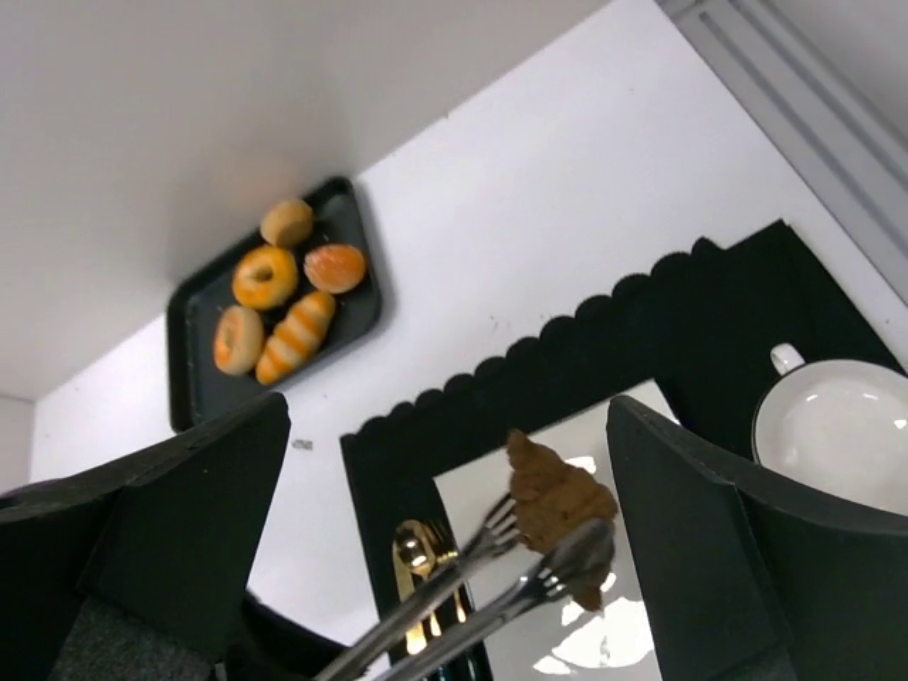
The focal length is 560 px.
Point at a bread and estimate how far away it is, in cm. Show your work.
Location: (298, 336)
Opposite edges: (262, 382), (331, 295)
Size in pixels = sqrt((331 - 262)^2 + (382 - 295)^2) = 111 px
Actual size: about 12.9 cm
Depth = focal length * actual size / size in pixels = 560 * 12.9 / 111 = 65.1 cm
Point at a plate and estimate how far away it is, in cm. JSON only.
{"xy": [559, 639], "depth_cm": 42.0}
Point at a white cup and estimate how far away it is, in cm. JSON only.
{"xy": [830, 424], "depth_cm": 37.5}
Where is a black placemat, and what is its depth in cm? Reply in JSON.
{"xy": [695, 327], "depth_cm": 45.3}
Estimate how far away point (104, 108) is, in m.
0.555
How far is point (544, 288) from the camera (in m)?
0.539
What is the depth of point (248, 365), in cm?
65.7
